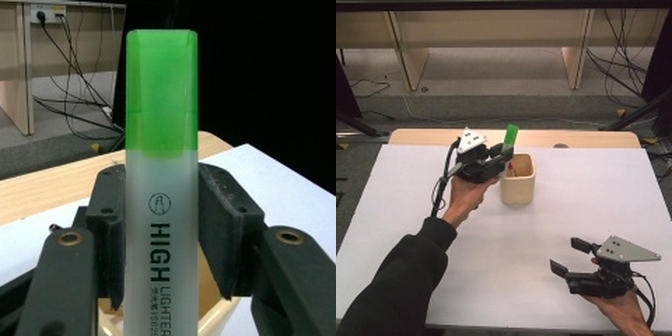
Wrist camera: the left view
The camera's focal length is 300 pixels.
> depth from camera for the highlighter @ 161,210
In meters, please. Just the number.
0.090
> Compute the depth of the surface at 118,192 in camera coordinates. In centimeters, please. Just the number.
8.4
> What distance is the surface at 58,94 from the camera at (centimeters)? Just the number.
212.9
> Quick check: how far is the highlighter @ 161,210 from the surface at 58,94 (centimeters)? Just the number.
225.5
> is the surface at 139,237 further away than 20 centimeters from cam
no
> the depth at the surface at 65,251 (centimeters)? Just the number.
6.4
